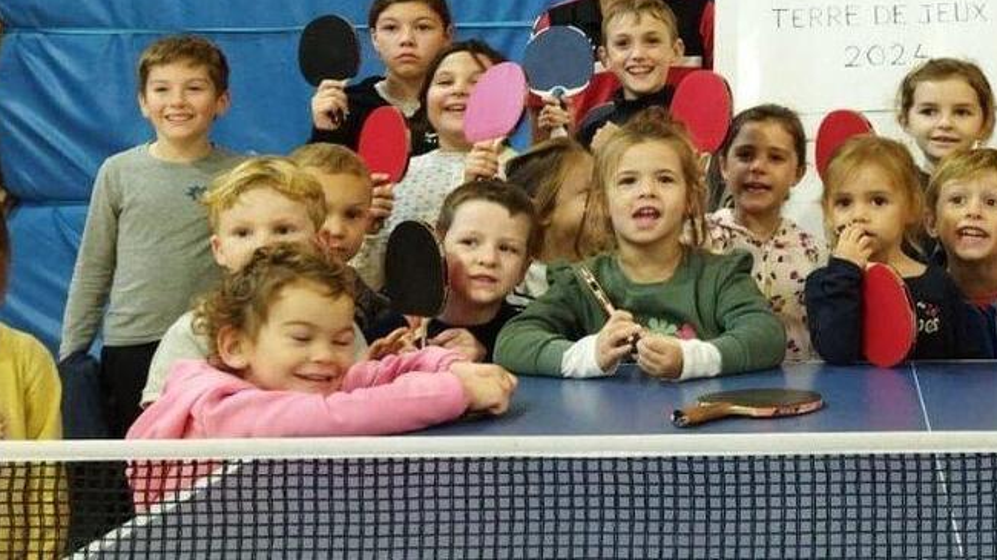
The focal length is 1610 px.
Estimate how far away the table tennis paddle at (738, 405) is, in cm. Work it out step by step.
Edge pixels: (671, 413), (823, 397)
Actual size ~ 29.9 cm
Size in pixels = sqrt((823 - 671)**2 + (413 - 397)**2) = 153 px
Depth = focal length * actual size / size in pixels = 1610 * 29.9 / 153 = 314.6 cm
